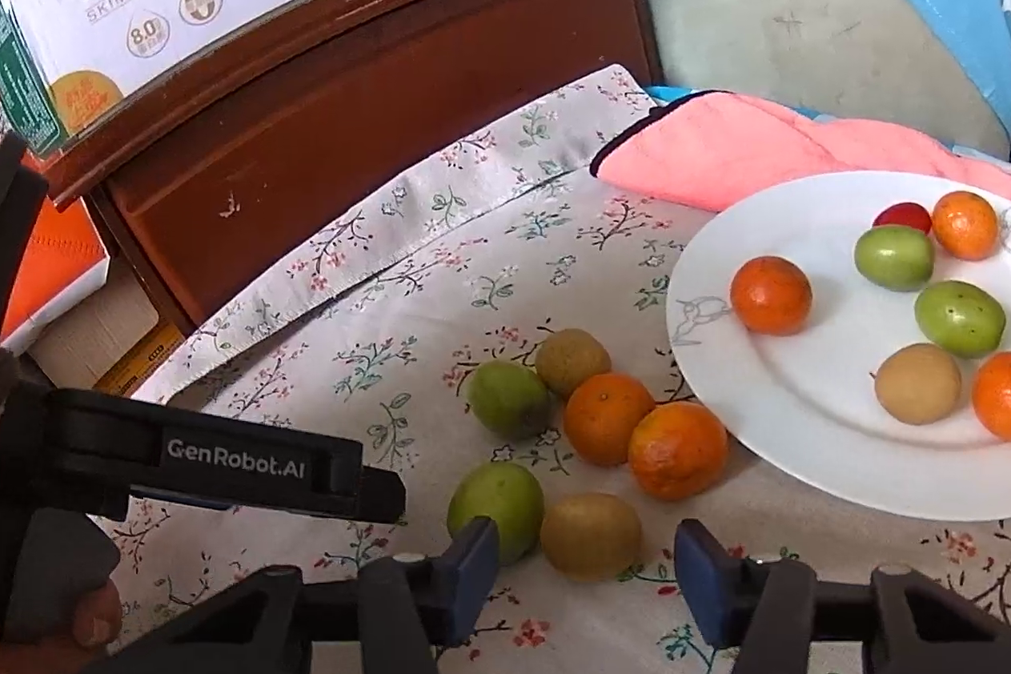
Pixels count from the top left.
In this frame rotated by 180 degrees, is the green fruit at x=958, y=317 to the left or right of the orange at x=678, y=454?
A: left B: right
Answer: A
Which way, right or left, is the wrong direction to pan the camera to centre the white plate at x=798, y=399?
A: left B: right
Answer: A
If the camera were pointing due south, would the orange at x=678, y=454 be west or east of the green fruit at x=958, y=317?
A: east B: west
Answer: A
